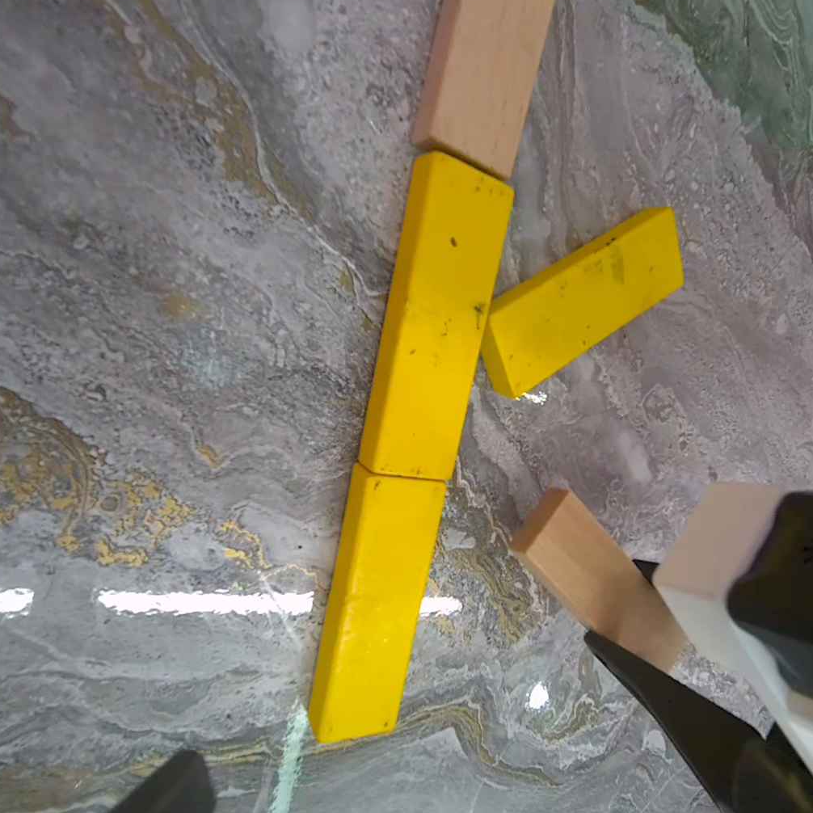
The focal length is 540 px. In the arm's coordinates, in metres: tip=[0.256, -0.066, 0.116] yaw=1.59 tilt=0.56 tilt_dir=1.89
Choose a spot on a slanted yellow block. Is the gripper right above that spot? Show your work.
Slanted yellow block: at (587, 296)
Spot straight below the gripper: (310, 535)
Error right in the image ≈ 0.102 m
Error up in the image ≈ 0.070 m
Image right, in the arm's axes = (cos(yaw), sin(yaw)) = (cos(1.59), sin(1.59)) = (-0.019, 1.000)
Image up, in the arm's axes = (-sin(yaw), cos(yaw)) = (-1.000, -0.019)
Move = error right × image right + error up × image up = 0.102 × (-0.019, 1.000) + 0.070 × (-1.000, -0.019) = (-0.072, 0.101) m
Target = tip + move = (0.256, -0.066) + (-0.072, 0.101) = (0.184, 0.035) m
Distance to move = √((-0.072)² + 0.101²) = 0.124 m
Lined up (within 0.02 m)? 0.124 ≥ 0.02, so no
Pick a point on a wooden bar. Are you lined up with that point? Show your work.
Wooden bar: at (486, 70)
Spot straight below the gripper: (310, 535)
Error right in the image ≈ 0.058 m
Error up in the image ≈ 0.130 m
Image right, in the arm's axes = (cos(yaw), sin(yaw)) = (cos(1.59), sin(1.59)) = (-0.019, 1.000)
Image up, in the arm's axes = (-sin(yaw), cos(yaw)) = (-1.000, -0.019)
Move = error right × image right + error up × image up = 0.058 × (-0.019, 1.000) + 0.130 × (-1.000, -0.019) = (-0.131, 0.056) m
Target = tip + move = (0.256, -0.066) + (-0.131, 0.056) = (0.125, -0.010) m
Distance to move = √((-0.131)² + 0.056²) = 0.142 m
Lined up (within 0.02 m)? 0.142 ≥ 0.02, so no
